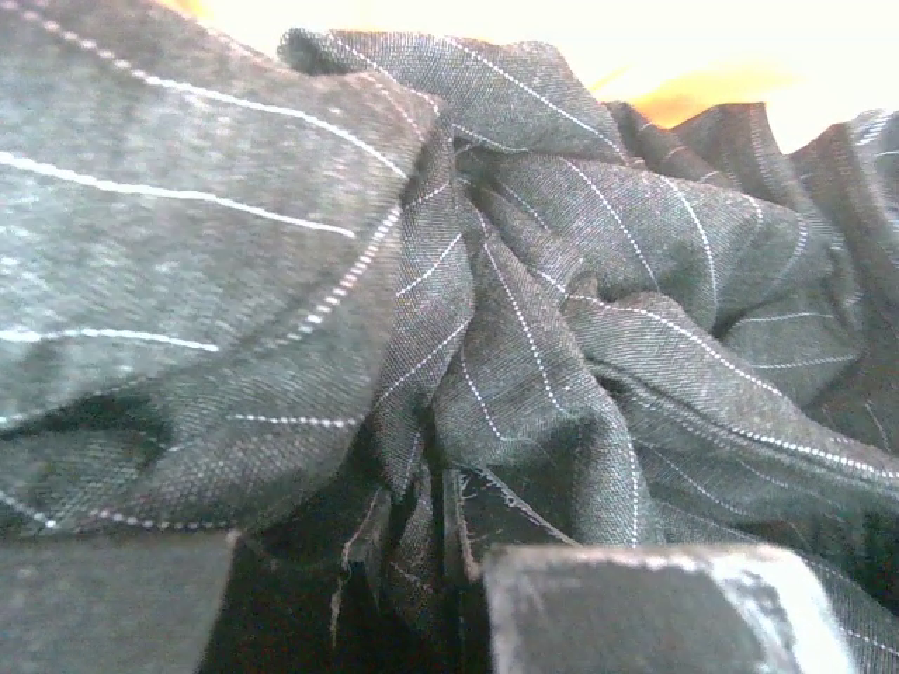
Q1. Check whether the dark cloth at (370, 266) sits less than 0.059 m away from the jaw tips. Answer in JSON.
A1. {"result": false}

